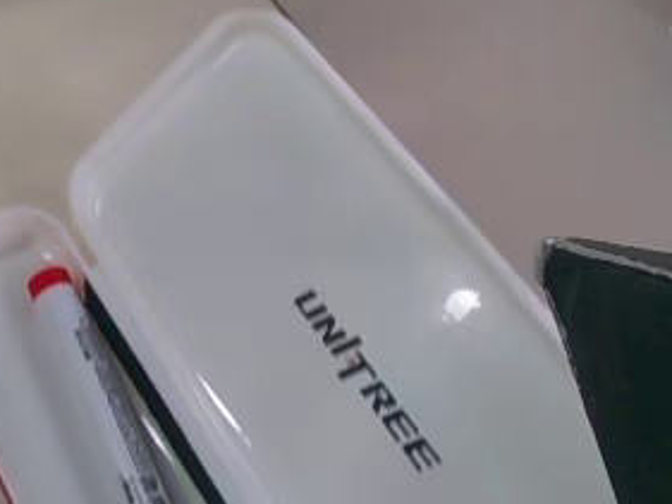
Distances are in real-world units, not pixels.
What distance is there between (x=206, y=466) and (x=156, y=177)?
82 mm

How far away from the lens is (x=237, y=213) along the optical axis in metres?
0.260

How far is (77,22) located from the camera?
1.119 ft

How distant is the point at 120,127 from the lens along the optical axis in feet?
0.901

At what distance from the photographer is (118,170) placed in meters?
0.275

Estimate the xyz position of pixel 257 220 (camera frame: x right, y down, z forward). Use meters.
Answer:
(-0.021, -0.008, 0.258)

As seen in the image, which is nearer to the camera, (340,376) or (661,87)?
(340,376)

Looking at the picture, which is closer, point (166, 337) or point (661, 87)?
point (166, 337)

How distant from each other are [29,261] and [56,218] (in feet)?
0.075

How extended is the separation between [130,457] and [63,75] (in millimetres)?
147

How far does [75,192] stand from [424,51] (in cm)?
16.5

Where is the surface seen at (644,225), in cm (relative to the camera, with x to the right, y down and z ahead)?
(10.7, -1.0, 35.6)

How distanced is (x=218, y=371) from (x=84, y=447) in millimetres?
41

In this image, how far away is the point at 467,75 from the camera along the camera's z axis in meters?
0.379

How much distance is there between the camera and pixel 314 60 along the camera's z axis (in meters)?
0.255

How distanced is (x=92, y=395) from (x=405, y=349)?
0.275 feet

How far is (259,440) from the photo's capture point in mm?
251

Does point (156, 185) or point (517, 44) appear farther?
point (517, 44)

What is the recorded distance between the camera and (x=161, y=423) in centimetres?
25.4

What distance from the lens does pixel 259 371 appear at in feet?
0.830

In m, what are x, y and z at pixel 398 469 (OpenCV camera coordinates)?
(0.014, 0.052, 0.238)
